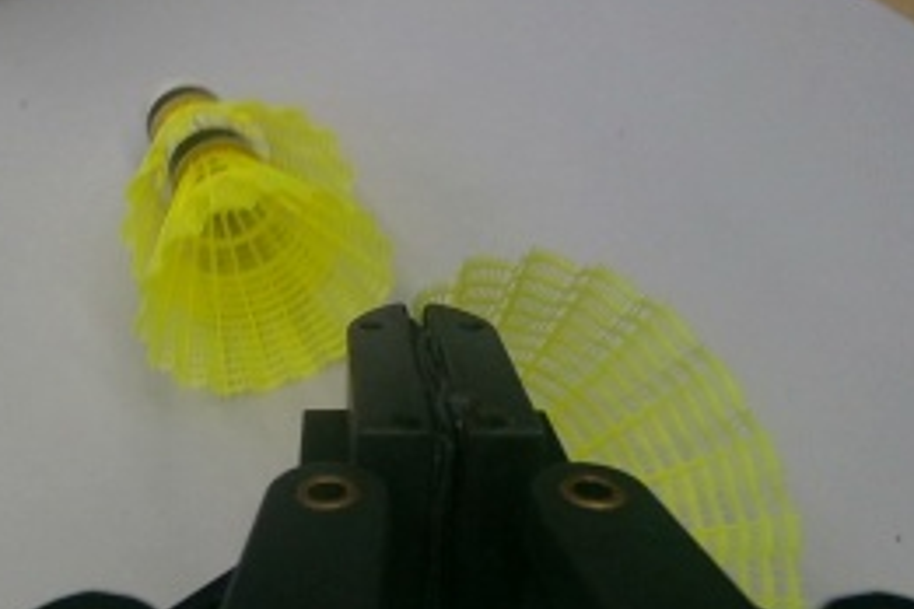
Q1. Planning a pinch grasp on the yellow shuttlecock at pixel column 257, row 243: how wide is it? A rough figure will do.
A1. 7 cm

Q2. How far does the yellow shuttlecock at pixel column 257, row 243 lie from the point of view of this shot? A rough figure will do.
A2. 22 cm

